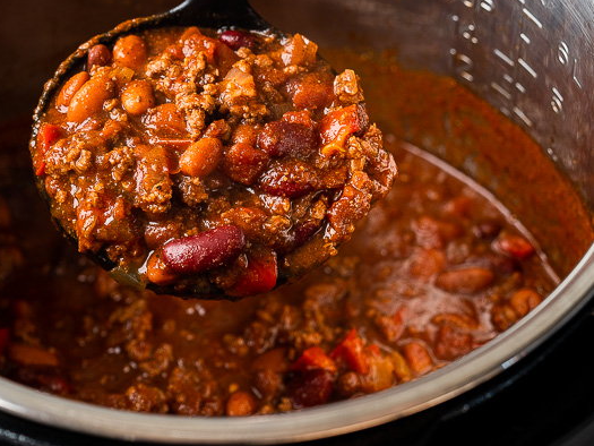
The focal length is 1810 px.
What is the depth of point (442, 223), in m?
0.495
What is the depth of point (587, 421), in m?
0.332
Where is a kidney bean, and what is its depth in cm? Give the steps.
Position in the image: (204, 249)
Opposite edges: (164, 262), (246, 238)
Span in the image = √((246 - 164)² + (262 - 238)²) = 85 px
Real span ≈ 1.8 cm
Depth = focal length · real span / span in the image = 1810 · 1.8 / 85 = 38.3 cm
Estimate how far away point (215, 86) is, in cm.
41.1
